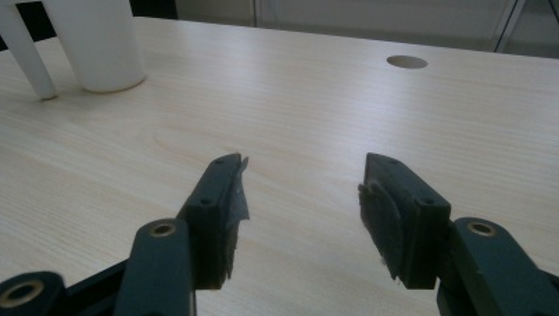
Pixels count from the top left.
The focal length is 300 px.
measured depth of the surface at 22,197: 19.1 centimeters
pixel of the cup: 96,38
